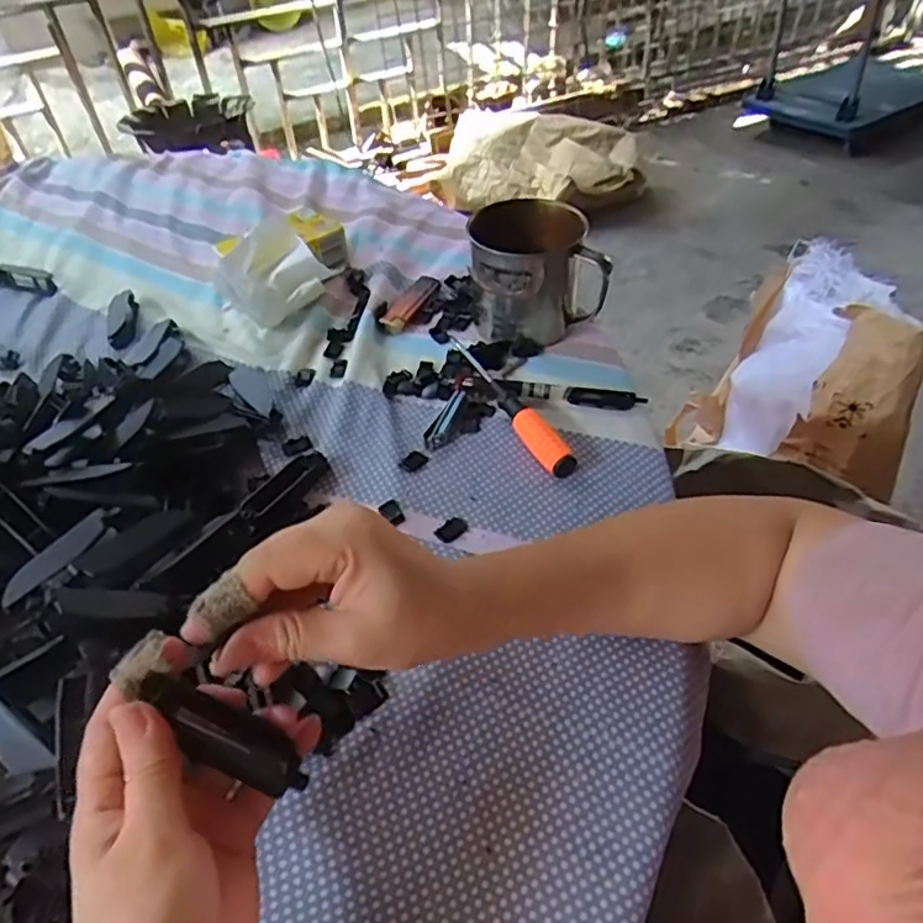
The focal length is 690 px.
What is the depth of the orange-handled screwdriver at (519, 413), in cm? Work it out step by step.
Opposite edges: (453, 336), (566, 477)
Actual span parallel to the image plane ≈ 13.3 cm
Span in the image = √((566 - 453)² + (477 - 336)²) = 181 px
Distance = focal length × actual span / span in the image = 690 × 13.3 / 181 = 50.7 cm
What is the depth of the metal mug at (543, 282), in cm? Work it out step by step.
Opposite edges: (542, 198), (542, 346)
Actual span parallel to the image plane ≈ 11.9 cm
Span in the image = 346 - 198 = 148 px
Distance = focal length × actual span / span in the image = 690 × 11.9 / 148 = 55.5 cm
